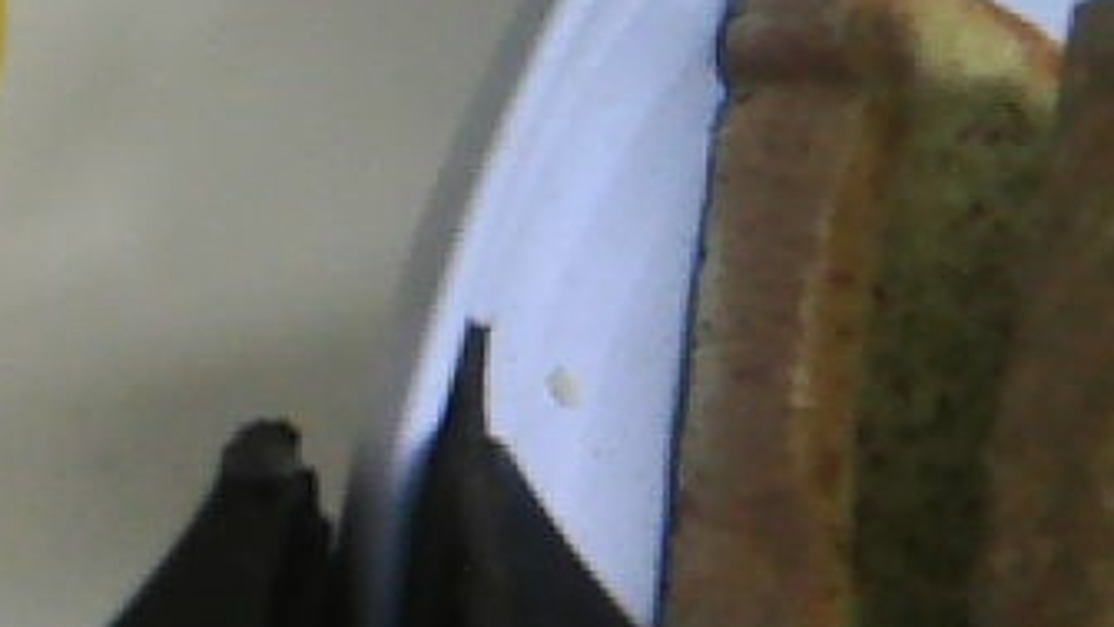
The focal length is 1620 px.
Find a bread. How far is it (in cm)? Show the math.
Location: (883, 134)
Edge pixels: (687, 365), (988, 414)
Span in the image = √((988 − 687)² + (414 − 365)²) = 305 px
Actual span ≈ 3.0 cm
Distance from the camera = focal length × actual span ÷ span in the image = 1620 × 3.0 ÷ 305 = 15.9 cm
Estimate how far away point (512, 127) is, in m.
0.117
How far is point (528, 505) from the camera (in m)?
0.106
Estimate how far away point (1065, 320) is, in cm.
15.1
